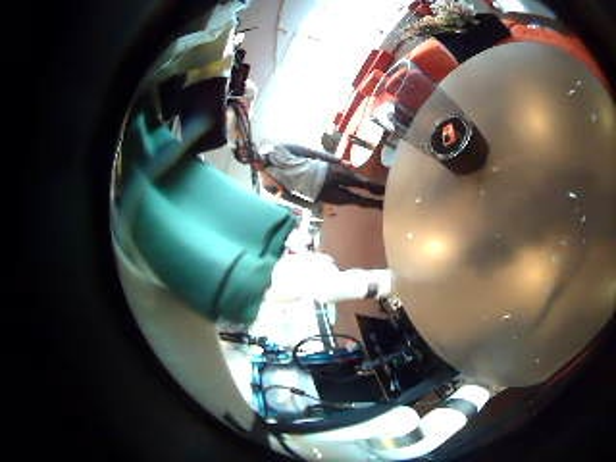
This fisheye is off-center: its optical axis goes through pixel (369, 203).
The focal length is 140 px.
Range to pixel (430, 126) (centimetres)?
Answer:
19.8 cm.
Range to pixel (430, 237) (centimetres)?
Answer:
35.3 cm.
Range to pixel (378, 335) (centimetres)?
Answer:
39.1 cm.
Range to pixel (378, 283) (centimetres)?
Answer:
41.7 cm.
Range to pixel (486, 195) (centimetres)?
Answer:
25.1 cm.
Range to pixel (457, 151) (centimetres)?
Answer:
23.1 cm.
